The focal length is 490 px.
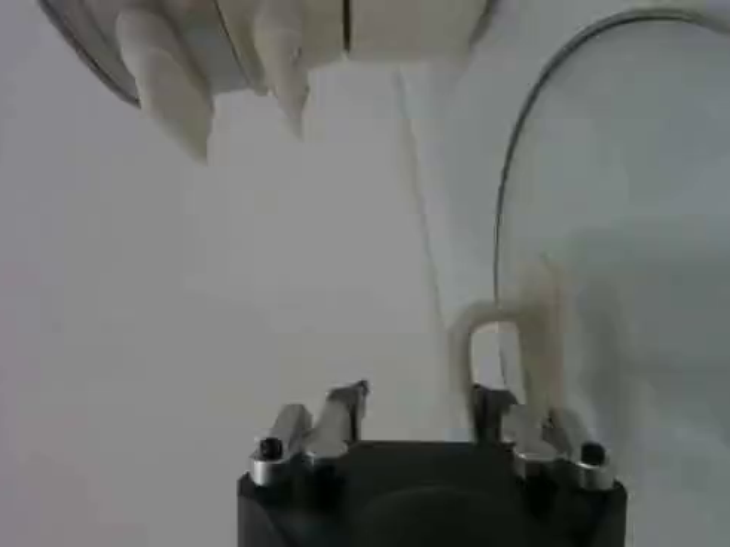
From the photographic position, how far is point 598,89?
7.65 inches

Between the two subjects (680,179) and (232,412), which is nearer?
(680,179)

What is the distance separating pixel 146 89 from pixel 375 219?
15.10 inches

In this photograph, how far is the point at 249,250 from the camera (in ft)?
1.961

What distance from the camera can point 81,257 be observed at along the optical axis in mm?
584

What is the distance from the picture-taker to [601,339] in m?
0.230

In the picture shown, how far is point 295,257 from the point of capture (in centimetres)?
60.1

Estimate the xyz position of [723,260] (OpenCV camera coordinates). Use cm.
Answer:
(11.5, -0.4, 14.9)

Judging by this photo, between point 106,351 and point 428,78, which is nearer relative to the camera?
point 428,78

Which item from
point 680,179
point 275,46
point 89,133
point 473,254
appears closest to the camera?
point 680,179

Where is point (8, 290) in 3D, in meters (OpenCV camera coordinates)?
(-0.404, 0.019, 0.579)

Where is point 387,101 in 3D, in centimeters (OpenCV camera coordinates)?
(2.8, -20.8, 59.2)

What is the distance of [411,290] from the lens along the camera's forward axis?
0.610 metres

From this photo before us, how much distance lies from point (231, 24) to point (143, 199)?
0.398m

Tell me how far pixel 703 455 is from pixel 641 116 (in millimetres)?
128

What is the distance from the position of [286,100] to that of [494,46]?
130 millimetres

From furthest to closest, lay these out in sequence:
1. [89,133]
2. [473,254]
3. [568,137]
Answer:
[89,133], [473,254], [568,137]

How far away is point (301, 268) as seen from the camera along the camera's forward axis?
1.975 feet

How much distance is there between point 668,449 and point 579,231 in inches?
4.04

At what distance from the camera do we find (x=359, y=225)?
0.601 meters

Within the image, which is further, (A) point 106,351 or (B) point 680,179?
(A) point 106,351

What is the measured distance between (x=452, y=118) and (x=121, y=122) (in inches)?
15.42

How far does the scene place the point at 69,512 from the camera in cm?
61.2
